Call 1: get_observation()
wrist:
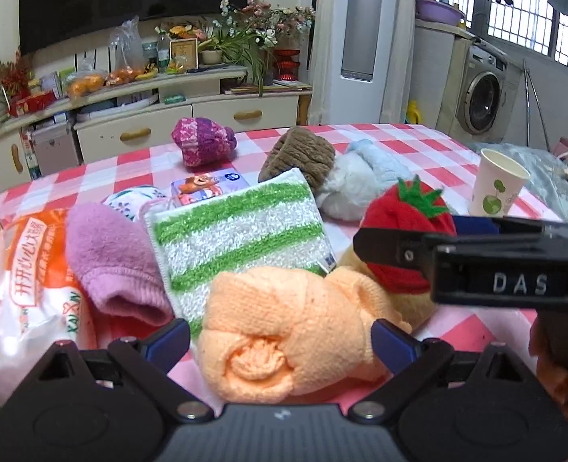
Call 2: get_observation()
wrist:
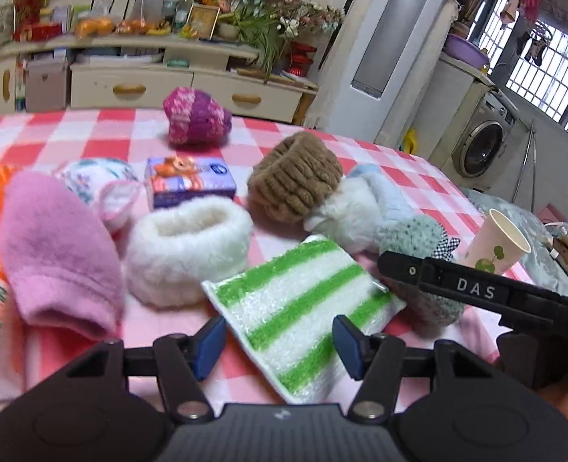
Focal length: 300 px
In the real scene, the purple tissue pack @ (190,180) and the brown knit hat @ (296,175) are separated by 8.0 centimetres, point to point.
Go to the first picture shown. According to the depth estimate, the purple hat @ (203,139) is 32.9 centimetres from the camera.
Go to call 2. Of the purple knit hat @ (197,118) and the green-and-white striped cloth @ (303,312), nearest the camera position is the green-and-white striped cloth.
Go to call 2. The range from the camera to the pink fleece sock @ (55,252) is 10.1 centimetres.
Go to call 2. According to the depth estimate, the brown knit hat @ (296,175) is 20.9 centimetres from the camera.
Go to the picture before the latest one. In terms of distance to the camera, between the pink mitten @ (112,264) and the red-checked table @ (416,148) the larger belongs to the red-checked table.
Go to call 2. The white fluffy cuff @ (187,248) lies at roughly 14.1 centimetres from the camera.
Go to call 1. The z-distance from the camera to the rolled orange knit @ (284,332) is 11.5 centimetres.
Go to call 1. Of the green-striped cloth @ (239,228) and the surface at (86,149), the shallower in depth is the green-striped cloth @ (239,228).
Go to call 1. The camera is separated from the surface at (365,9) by 104.7 centimetres.
